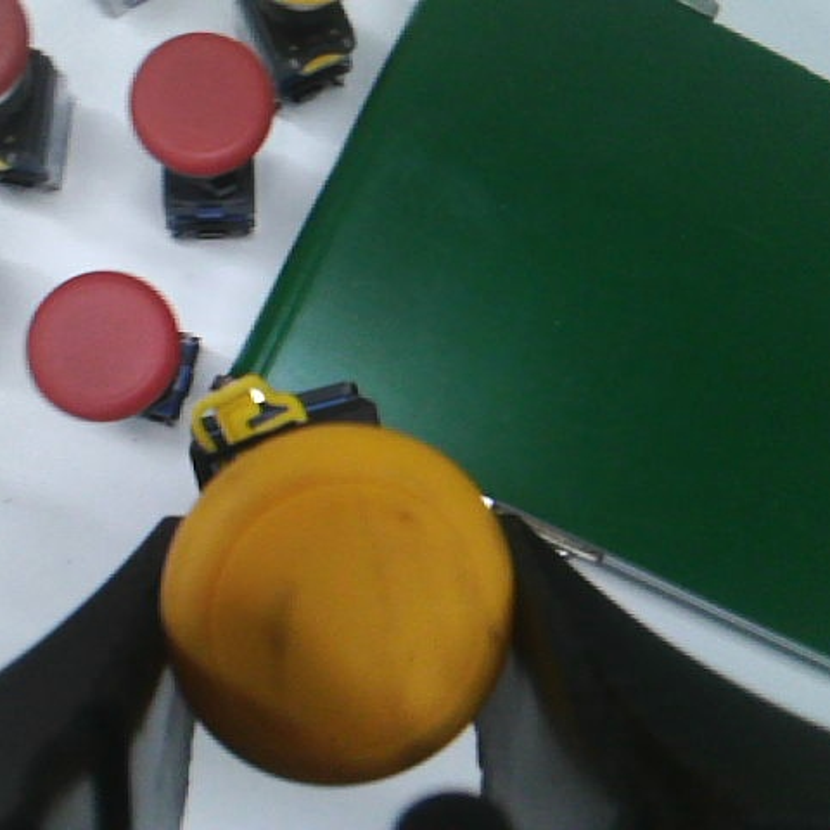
Q1. Can I get the width of the yellow button?
a) 19 mm
b) 40 mm
A1. b

Q2. Along the viewing direction, how far away is the yellow button?
a) 91 mm
b) 134 mm
c) 197 mm
d) 290 mm
A2. a

